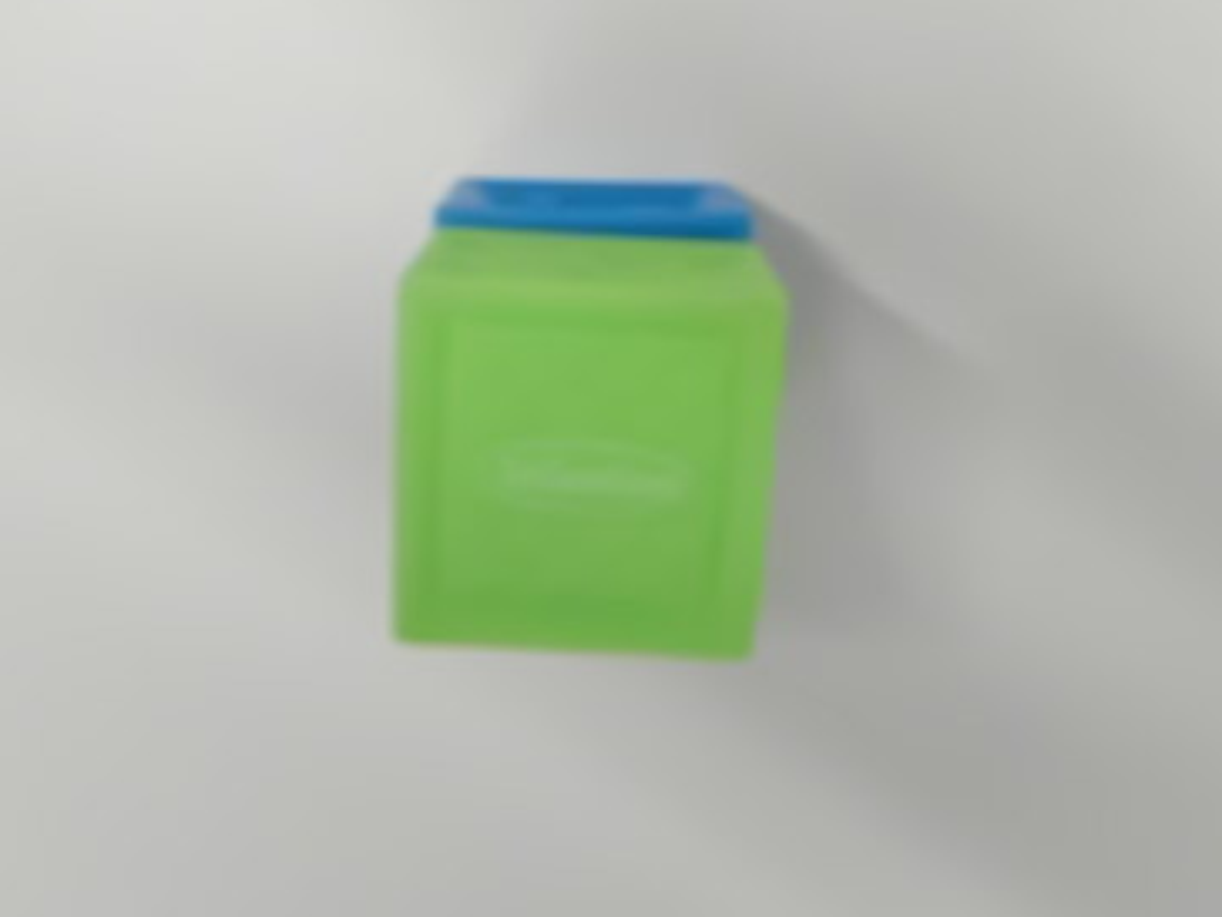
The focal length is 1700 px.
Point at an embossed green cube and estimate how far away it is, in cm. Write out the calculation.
Pixel: (592, 347)
Edge pixels: (402, 415), (775, 422)
Apparent size = √((775 − 402)² + (422 − 415)²) = 373 px
Physical size ≈ 5.2 cm
Distance = focal length × physical size / apparent size = 1700 × 5.2 / 373 = 23.7 cm
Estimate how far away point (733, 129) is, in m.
0.329
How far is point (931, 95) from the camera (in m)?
0.327
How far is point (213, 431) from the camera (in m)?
0.348
